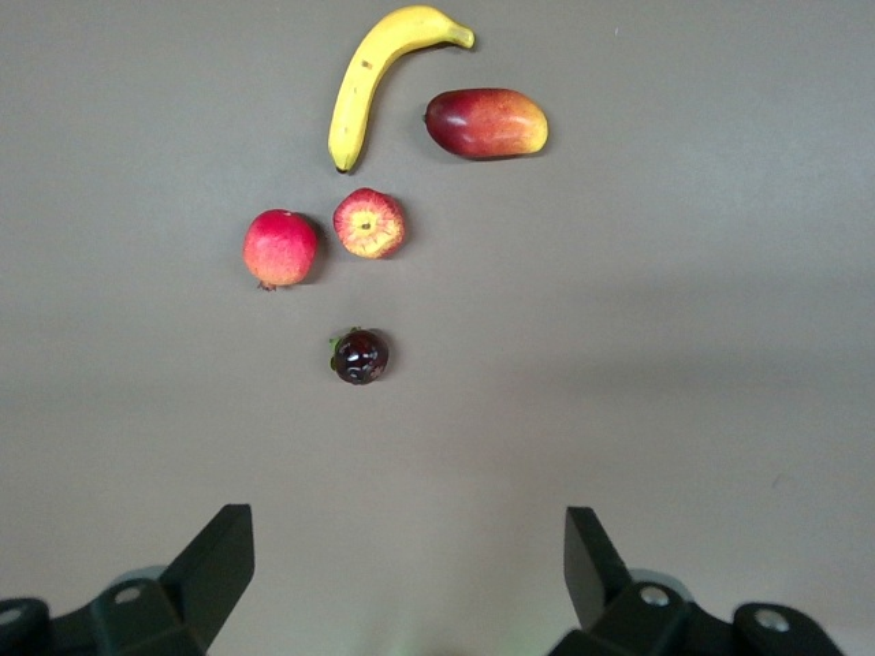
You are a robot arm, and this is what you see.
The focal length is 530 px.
Tell me how far into the scene the banana sits, measured from the camera.
(a) 112 cm (b) 53 cm (c) 237 cm
b
Does the width of the mango exceed 10 cm?
(a) Yes (b) No
b
Judging by the image, how wide do you think the plain red fruit near column 282, row 249 is?
(a) 12 cm (b) 7 cm
b
How long is it, the mango?
(a) 6 cm (b) 12 cm
b
What depth does the camera see the plain red fruit near column 282, row 249 at?
(a) 53 cm (b) 30 cm (c) 94 cm (d) 17 cm
a
Hey, how wide's the dark round fruit near column 360, row 356?
(a) 6 cm (b) 11 cm
a
If I'm looking through this camera, how far away is the apple?
(a) 15 cm (b) 98 cm (c) 53 cm (d) 28 cm
c
